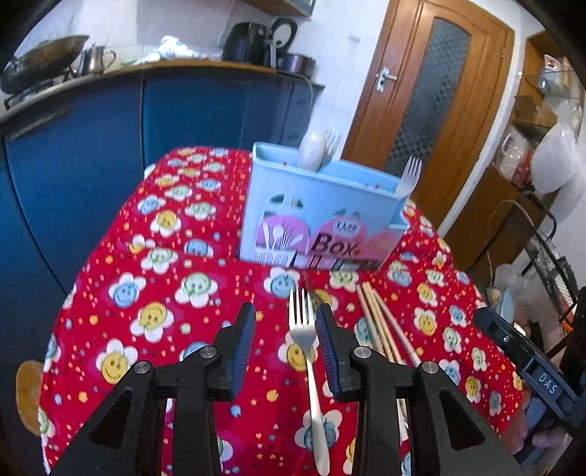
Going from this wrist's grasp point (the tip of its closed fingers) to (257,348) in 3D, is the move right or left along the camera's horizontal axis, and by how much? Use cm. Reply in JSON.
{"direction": "left", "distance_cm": 2.5}

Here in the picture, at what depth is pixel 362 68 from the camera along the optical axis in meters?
1.036

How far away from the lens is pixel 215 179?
1.165 ft

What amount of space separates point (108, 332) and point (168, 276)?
8.6 cm

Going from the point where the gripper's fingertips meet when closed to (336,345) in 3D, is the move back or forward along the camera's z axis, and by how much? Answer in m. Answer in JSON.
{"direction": "back", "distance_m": 0.045}

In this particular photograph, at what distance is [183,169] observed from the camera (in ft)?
1.165

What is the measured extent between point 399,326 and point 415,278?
9.6 centimetres

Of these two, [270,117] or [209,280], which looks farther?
[270,117]

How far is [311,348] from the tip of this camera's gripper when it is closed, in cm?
7.8

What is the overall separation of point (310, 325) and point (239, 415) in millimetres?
104

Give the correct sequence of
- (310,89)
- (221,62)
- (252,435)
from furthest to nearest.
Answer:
(310,89) > (221,62) > (252,435)

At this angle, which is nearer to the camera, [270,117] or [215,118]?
[215,118]

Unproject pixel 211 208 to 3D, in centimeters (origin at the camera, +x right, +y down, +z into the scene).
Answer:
(-10.5, -5.9, 29.6)

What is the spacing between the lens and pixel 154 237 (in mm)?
240

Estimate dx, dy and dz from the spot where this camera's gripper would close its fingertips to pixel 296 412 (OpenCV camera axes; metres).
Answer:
(0.007, 0.089, 0.011)

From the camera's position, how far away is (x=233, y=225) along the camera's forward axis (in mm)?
284

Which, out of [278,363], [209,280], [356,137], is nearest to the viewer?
[278,363]

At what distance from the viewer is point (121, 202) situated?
1.650 ft

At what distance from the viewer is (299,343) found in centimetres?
18.7

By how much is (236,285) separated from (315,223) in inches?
3.82

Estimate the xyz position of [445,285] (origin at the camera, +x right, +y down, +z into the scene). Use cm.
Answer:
(24.2, 5.4, 28.4)

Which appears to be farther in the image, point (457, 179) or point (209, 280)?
point (457, 179)

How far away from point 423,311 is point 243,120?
920mm

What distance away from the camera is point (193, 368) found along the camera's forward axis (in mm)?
66

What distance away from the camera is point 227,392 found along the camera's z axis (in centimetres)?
6.3

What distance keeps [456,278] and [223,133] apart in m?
0.863

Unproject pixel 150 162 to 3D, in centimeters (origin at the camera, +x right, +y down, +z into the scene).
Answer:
(-40.2, -25.7, 53.6)
